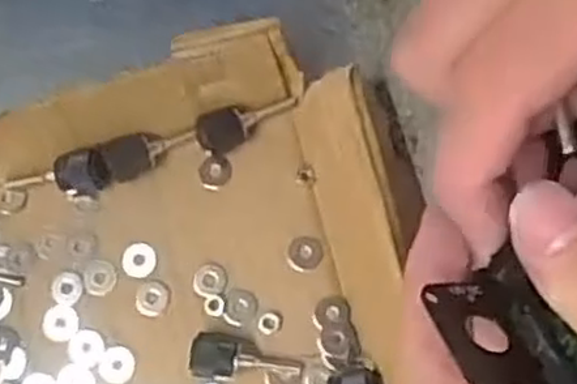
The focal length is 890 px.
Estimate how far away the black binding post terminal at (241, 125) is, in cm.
31.4
